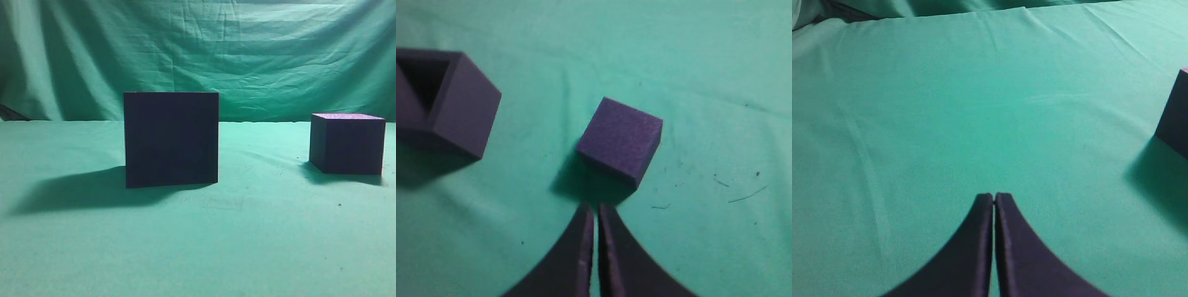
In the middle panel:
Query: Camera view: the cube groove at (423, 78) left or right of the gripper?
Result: Left
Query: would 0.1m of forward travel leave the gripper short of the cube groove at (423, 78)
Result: Yes
